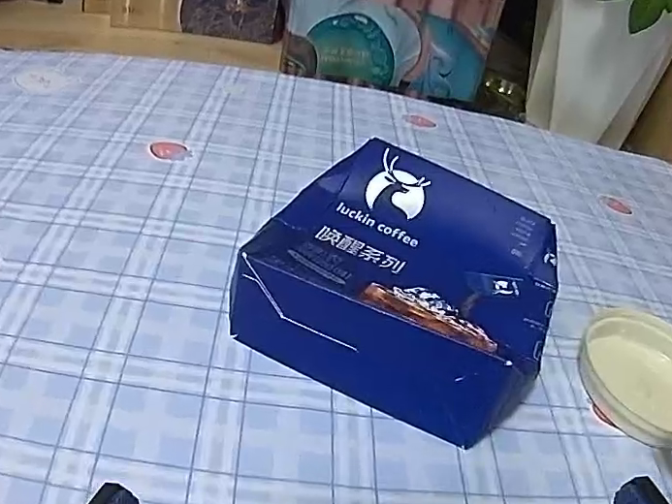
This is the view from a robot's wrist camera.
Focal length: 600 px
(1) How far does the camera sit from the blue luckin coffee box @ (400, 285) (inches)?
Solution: 11.2 in
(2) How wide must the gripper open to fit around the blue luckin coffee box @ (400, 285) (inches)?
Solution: 5.7 in
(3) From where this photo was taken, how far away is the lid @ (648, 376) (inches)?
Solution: 11.8 in
